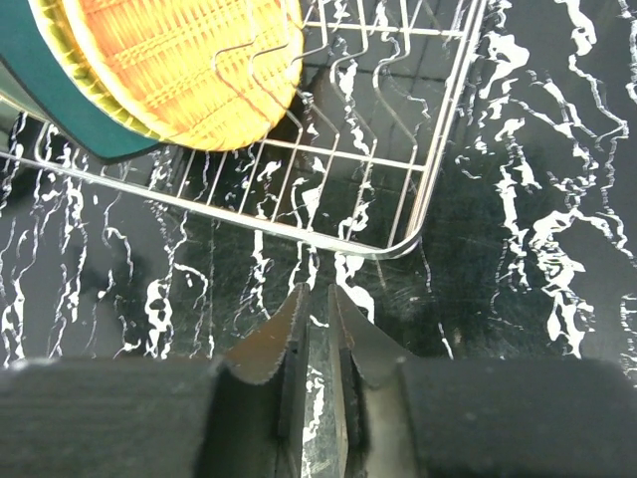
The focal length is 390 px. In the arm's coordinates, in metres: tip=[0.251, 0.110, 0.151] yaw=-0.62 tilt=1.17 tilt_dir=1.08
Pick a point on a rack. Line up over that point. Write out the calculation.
Rack: at (339, 179)
Spot straight below the gripper: (378, 322)
Gap right in the picture ≈ -0.026 m
Gap up in the picture ≈ 0.113 m
Picture right, in the arm's axes = (cos(yaw), sin(yaw)) = (cos(-0.62), sin(-0.62)) = (0.814, -0.581)
Picture up, in the arm's axes = (-sin(yaw), cos(yaw)) = (0.581, 0.814)
Move = gap right × picture right + gap up × picture up = -0.026 × (0.814, -0.581) + 0.113 × (0.581, 0.814) = (0.044, 0.107) m
Target = tip + move = (0.251, 0.110) + (0.044, 0.107) = (0.295, 0.217) m
Distance to move = √(0.044² + 0.107²) = 0.116 m
Lined up before the move (within 0.02 m)? 0.116 ≥ 0.02, so no
